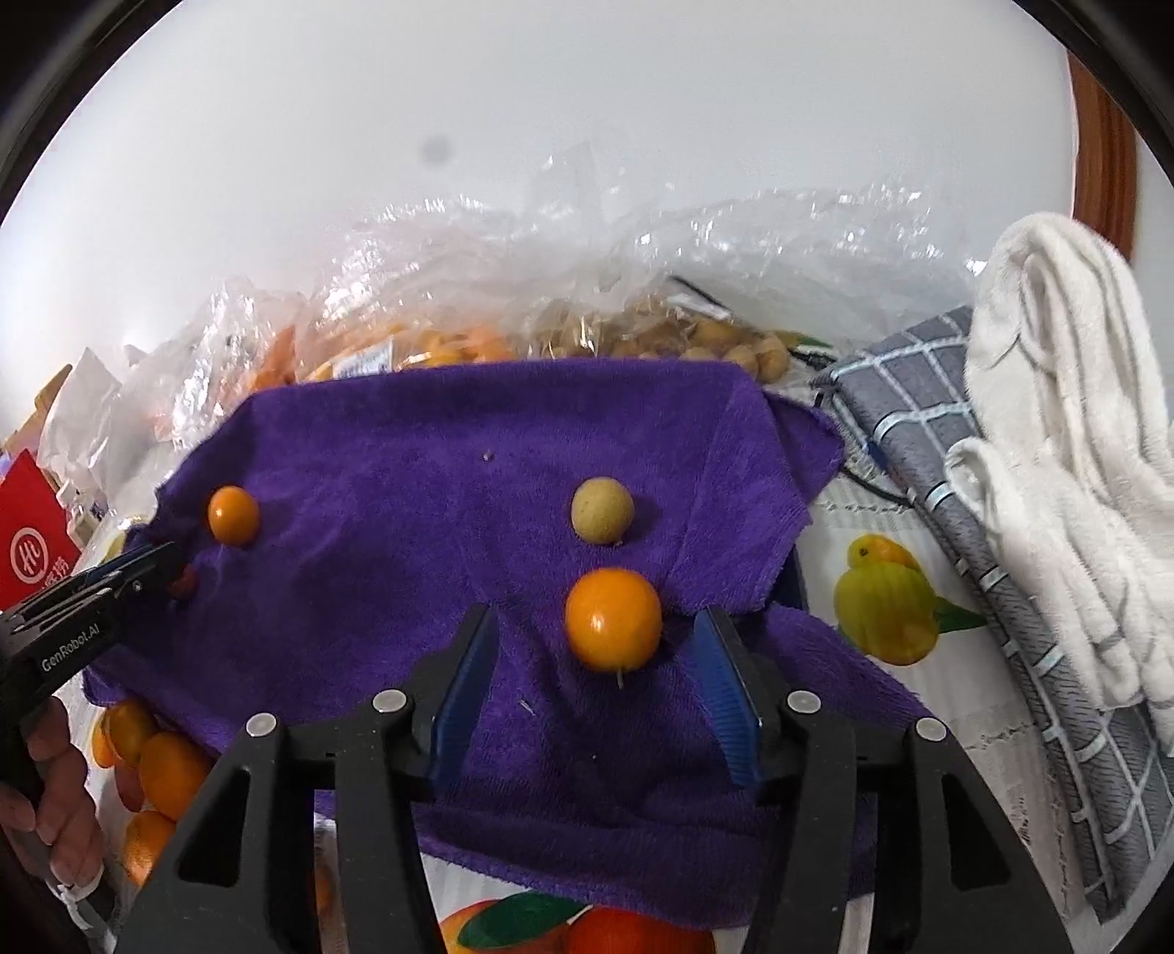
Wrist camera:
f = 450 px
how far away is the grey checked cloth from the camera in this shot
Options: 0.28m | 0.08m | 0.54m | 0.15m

0.15m

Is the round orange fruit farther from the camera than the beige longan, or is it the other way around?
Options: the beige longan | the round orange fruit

the beige longan

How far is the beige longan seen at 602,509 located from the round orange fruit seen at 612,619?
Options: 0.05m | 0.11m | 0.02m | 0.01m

0.05m

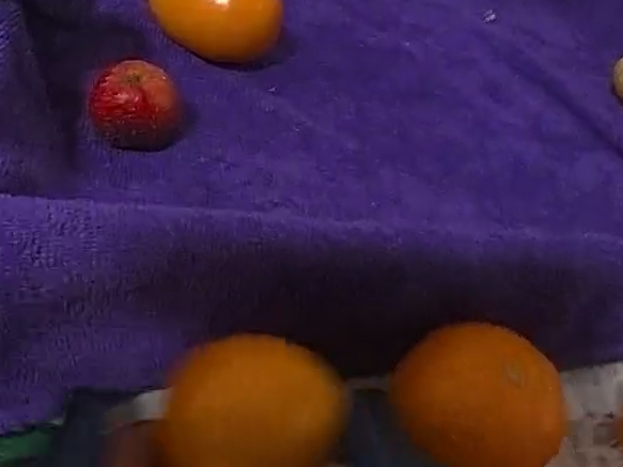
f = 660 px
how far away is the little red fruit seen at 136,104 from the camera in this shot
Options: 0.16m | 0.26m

0.16m

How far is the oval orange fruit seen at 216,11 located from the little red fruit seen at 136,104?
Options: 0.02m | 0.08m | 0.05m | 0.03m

0.05m

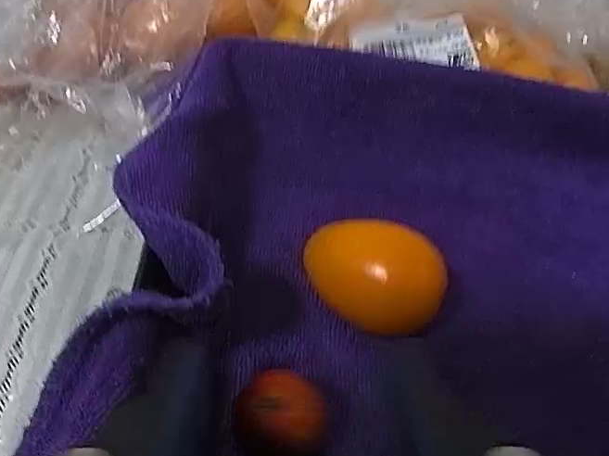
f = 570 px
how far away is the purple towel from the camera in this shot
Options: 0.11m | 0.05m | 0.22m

0.22m

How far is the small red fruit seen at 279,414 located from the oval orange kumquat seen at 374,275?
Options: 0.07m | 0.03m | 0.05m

0.05m

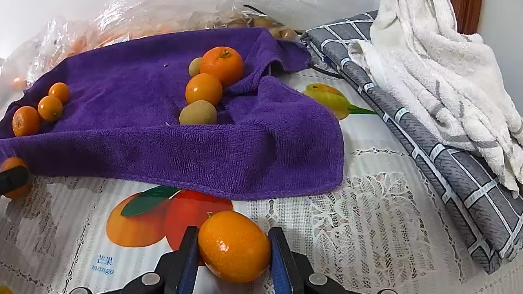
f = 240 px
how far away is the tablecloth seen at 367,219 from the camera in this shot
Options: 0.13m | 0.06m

0.13m

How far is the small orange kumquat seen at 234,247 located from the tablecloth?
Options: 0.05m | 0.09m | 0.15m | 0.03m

0.09m

